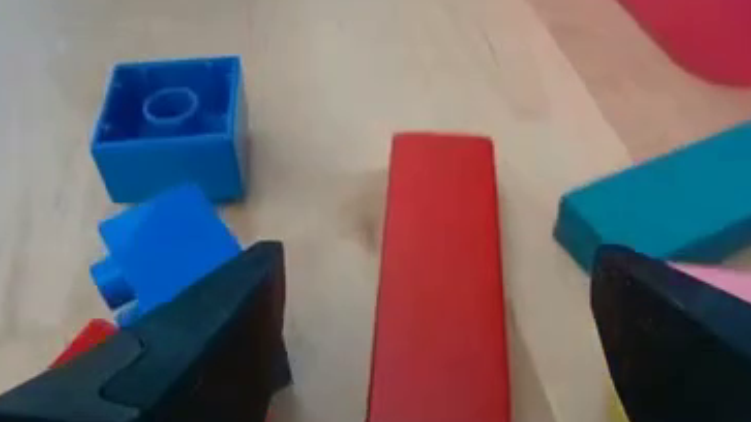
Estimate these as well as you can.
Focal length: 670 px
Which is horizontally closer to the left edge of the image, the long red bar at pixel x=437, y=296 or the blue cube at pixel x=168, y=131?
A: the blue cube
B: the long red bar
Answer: A
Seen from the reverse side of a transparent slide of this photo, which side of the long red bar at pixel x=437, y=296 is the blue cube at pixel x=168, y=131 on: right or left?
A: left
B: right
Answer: B
